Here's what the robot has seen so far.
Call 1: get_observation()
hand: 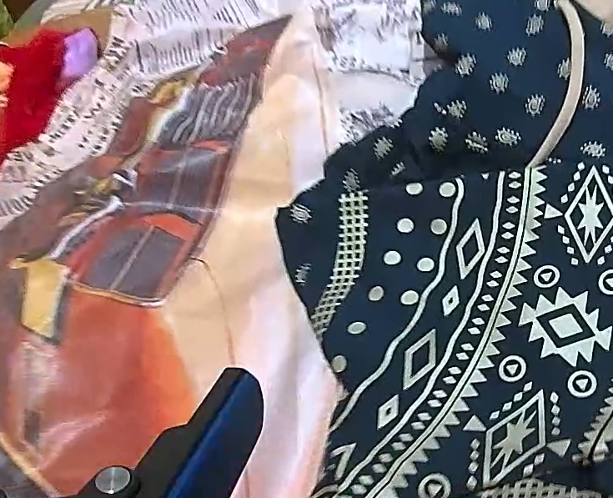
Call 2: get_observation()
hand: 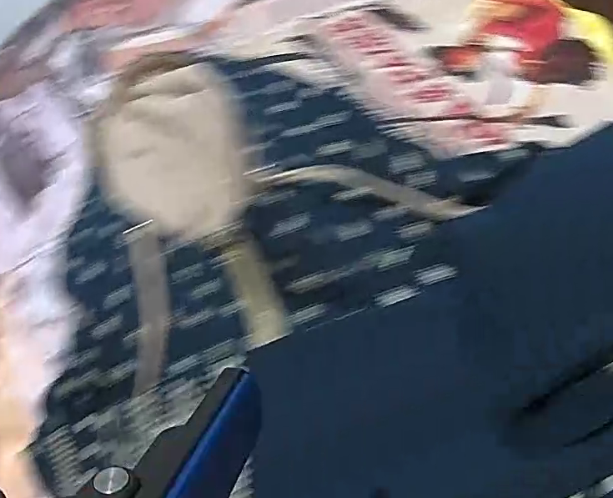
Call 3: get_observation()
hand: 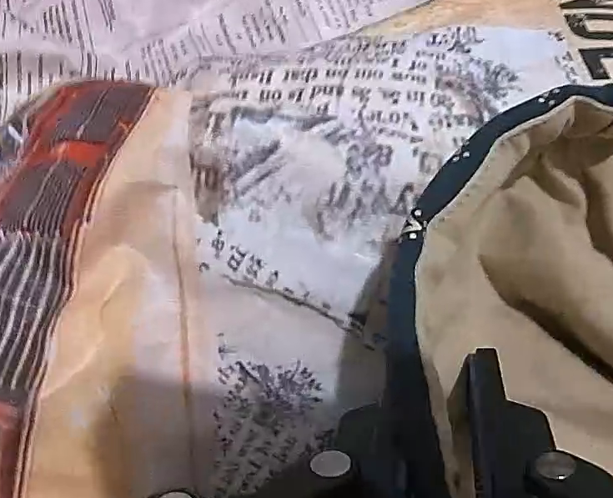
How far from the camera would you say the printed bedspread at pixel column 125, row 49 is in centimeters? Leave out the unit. 22.2
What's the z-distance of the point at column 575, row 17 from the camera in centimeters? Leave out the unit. 20.1
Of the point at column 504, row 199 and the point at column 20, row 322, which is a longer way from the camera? point at column 20, row 322
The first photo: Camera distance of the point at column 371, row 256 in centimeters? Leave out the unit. 25.7
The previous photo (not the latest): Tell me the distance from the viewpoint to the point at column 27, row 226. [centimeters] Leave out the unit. 47.5
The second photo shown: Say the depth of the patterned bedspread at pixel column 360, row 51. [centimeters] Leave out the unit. 42.3
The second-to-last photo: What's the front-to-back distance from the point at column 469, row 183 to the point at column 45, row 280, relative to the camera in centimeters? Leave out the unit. 7.1
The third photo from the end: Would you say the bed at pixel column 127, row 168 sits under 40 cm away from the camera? yes
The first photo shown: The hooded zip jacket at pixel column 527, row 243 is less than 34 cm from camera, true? yes
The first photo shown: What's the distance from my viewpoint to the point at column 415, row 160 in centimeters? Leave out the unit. 26.7
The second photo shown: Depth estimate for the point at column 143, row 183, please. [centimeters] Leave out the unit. 36.5
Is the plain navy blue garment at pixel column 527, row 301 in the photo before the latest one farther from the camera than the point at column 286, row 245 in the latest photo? yes
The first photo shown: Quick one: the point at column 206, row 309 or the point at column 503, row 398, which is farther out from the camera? point at column 206, row 309
